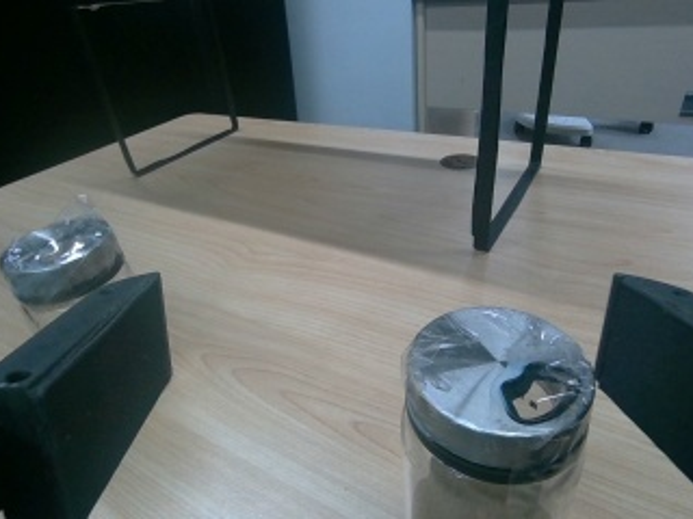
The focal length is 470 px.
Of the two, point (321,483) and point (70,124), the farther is point (70,124).
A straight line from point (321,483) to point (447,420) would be 14.9 centimeters long.
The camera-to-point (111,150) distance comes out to 82.3 centimeters.
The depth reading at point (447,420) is 12.3 centimeters.
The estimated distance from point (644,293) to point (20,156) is 128.1 centimeters.
